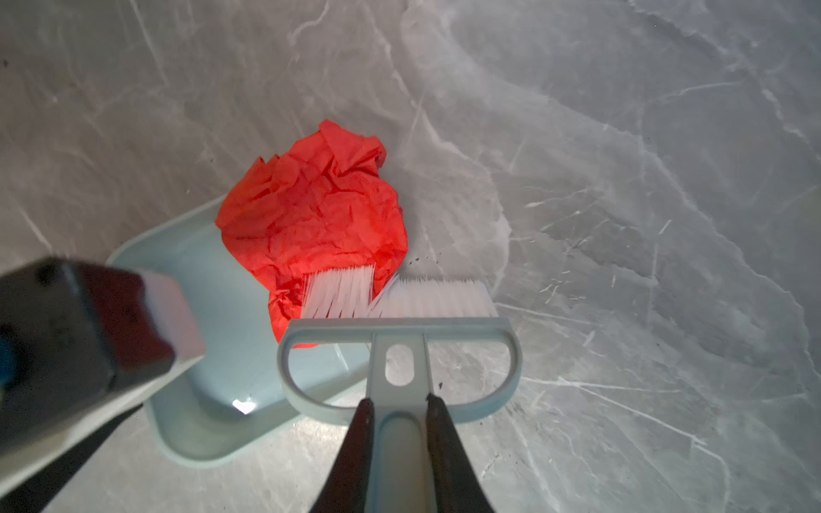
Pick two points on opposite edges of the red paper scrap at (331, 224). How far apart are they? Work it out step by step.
Real size: about 9.3 cm
Edge pixels: (247, 270), (394, 190)
Size in pixels = sqrt((394 - 247)^2 + (270 - 190)^2) = 167 px
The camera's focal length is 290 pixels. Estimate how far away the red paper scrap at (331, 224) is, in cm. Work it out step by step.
Distance = focal length * real size / size in pixels = 290 * 9.3 / 167 = 16.1 cm
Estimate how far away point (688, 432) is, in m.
0.179
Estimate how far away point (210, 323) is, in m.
0.177
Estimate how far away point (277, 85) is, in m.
0.184
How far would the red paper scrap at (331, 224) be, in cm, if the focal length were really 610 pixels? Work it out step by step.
Distance = focal length * real size / size in pixels = 610 * 9.3 / 167 = 34.0 cm
